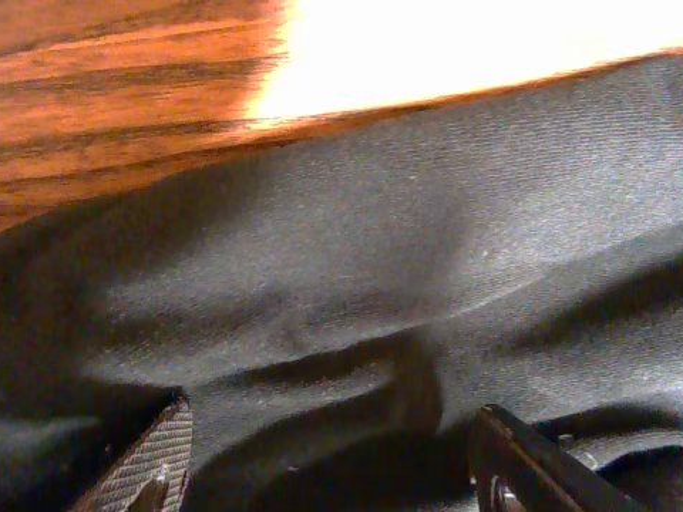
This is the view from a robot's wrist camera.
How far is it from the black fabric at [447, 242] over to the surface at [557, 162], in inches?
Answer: approx. 1.1 in
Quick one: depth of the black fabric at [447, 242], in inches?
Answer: approx. 3.9 in
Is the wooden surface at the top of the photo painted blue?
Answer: No, the wooden surface is a reddish-brown color with dark grain.
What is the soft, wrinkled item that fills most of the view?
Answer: A piece of dark gray fabric
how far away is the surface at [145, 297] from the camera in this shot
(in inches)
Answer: approx. 3.4 in
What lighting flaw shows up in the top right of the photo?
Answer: Overexposed white glare
